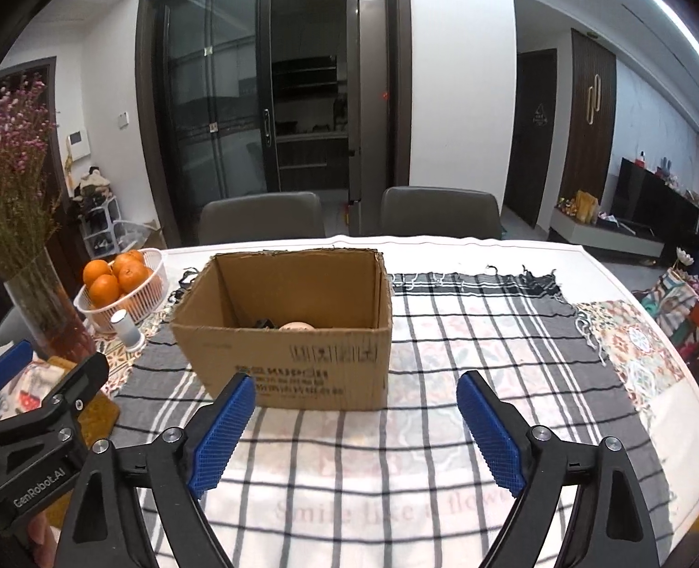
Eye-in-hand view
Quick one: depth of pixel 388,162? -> ~158.1 centimeters.
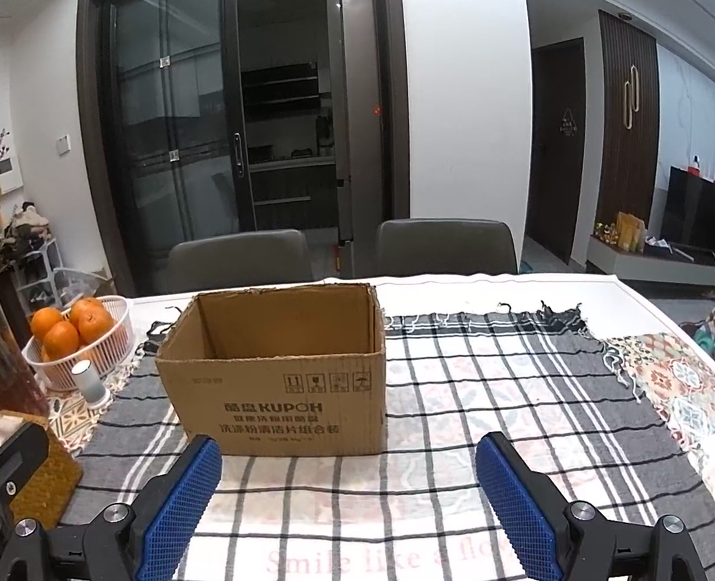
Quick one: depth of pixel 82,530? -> ~5.2 centimeters.
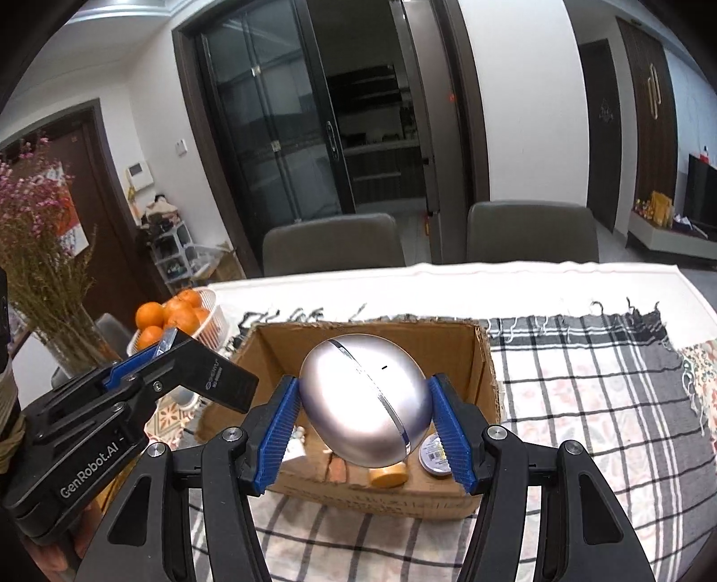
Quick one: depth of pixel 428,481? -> ~24.5 centimeters.
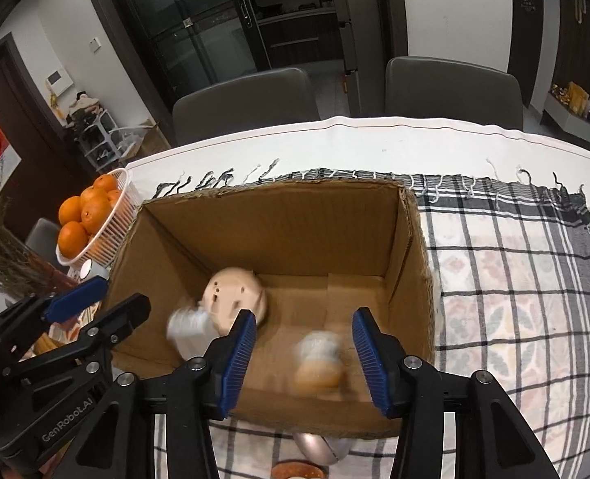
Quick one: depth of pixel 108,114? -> ~122.9 centimeters.
